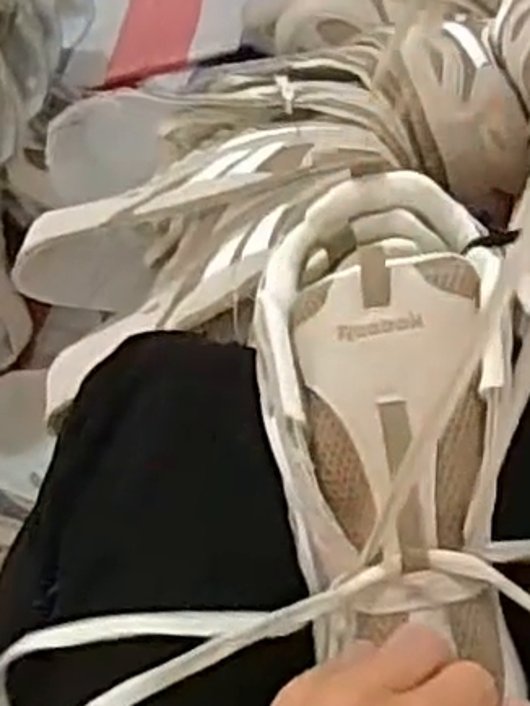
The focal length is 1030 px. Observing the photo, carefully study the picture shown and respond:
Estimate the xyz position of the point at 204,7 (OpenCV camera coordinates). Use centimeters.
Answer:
(-6.4, -35.7, 102.3)

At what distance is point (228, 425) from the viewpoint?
482 millimetres

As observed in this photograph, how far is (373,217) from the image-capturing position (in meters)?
0.46

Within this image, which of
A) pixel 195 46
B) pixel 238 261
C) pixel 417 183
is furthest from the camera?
pixel 195 46

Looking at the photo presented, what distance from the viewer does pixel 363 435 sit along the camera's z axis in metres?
0.41

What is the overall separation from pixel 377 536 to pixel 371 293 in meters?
0.09

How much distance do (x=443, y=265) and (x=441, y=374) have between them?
46 mm

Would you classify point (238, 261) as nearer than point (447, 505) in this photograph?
No

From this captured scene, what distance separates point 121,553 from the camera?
18.01 inches

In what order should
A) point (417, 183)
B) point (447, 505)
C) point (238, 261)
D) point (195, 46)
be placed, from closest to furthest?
point (447, 505) < point (417, 183) < point (238, 261) < point (195, 46)

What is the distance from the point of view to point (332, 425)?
41.7 cm

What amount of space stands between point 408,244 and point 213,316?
130 millimetres

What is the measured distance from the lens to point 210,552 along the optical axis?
0.46 metres

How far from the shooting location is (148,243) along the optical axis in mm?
664

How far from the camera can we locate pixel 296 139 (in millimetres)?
610

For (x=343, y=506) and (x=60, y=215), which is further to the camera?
(x=60, y=215)

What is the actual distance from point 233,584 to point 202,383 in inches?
3.44

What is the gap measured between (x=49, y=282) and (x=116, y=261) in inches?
1.99

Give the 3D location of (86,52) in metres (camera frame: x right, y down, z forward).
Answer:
(-0.175, -0.293, 0.975)

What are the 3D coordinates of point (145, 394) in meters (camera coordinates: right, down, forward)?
(-0.054, 0.017, 0.481)

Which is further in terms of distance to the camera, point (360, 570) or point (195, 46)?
point (195, 46)

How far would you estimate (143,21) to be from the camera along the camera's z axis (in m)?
1.00

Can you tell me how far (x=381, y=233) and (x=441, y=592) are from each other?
0.504ft
